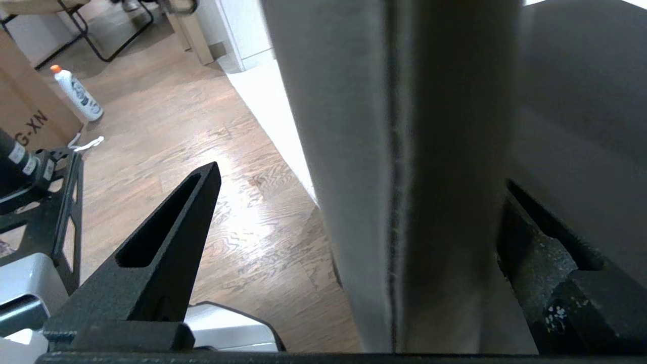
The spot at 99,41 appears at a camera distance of 7.1 ft.
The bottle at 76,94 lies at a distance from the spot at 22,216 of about 4.2 ft.
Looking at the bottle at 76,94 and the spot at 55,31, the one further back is the spot at 55,31.
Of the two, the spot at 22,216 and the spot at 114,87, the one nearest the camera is the spot at 22,216.
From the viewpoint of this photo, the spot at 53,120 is 4.3 ft away.
